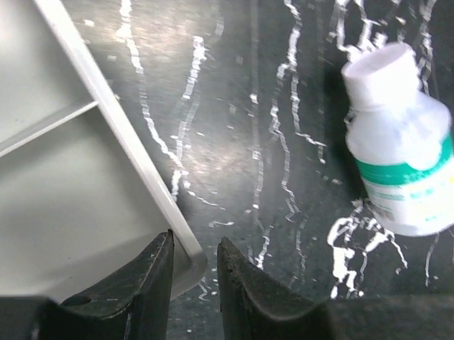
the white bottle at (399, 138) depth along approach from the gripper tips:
3.8 centimeters.
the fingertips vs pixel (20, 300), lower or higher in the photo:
Higher.
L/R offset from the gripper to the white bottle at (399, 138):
Right by 9.6 centimeters.
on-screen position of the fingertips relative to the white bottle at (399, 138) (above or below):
Below.
